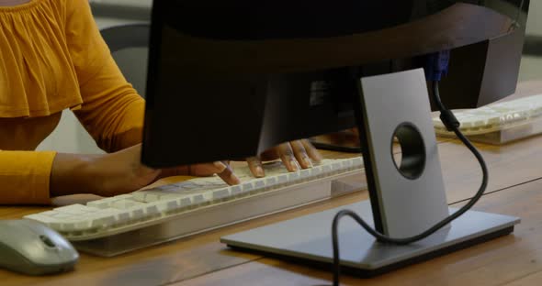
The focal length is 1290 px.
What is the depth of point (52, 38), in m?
1.817
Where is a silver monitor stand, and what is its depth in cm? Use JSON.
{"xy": [389, 192], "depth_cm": 117.4}
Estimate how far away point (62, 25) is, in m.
1.840
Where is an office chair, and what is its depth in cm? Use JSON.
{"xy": [129, 51], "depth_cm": 214.3}
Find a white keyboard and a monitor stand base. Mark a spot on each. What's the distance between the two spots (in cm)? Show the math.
White keyboard: pixel (196, 203), depth ≈ 126.0 cm
Monitor stand base: pixel (364, 245), depth ≈ 117.0 cm
Gap in the image plane ≈ 16.1 cm
Depth gap = 126.0 - 117.0 = 9.0 cm
Total distance = √(gap in the image plane² + depth gap²) = √(16.1² + 9.0²) = 18.4 cm
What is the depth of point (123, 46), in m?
2.143
